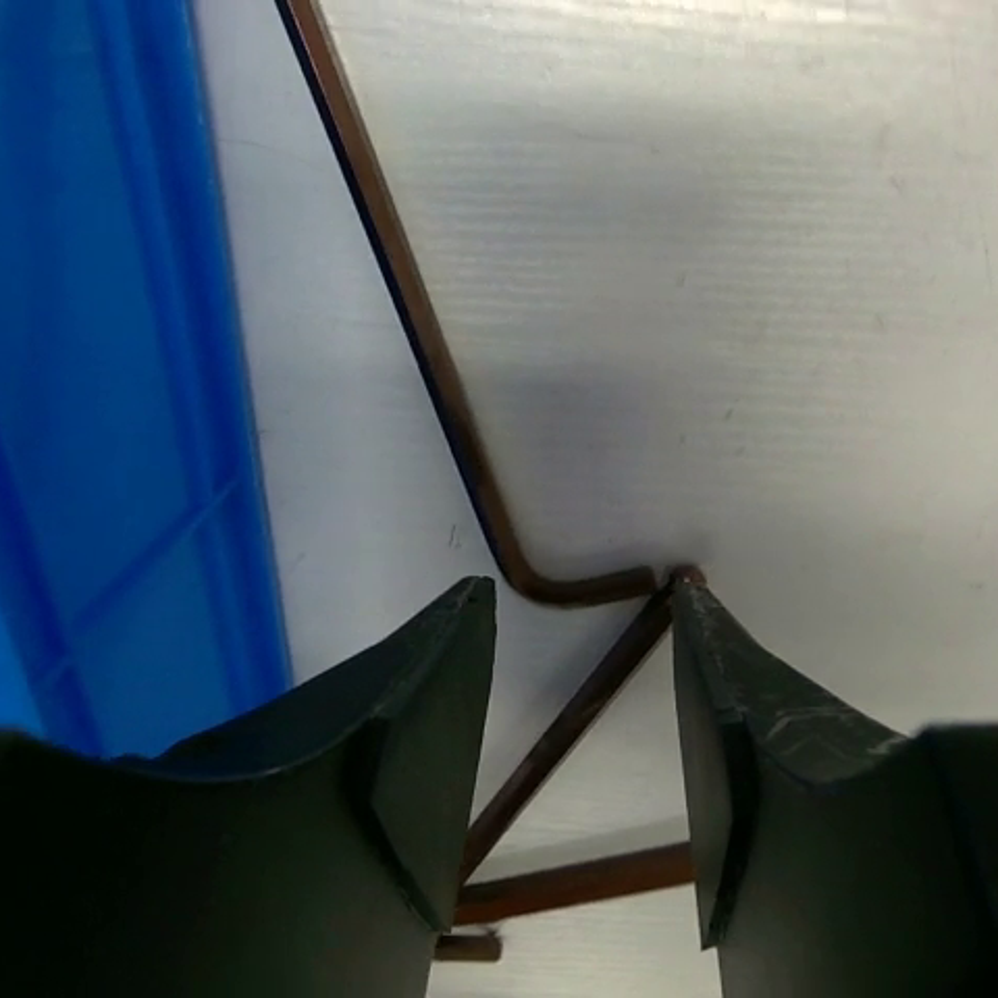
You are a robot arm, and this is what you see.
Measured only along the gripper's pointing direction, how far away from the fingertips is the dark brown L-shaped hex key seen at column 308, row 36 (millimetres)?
around 72 millimetres
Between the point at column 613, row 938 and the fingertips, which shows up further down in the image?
the point at column 613, row 938
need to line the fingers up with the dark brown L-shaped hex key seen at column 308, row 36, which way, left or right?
left
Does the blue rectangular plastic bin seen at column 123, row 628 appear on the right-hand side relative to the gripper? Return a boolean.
false
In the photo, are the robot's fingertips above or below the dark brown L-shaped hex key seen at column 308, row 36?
below
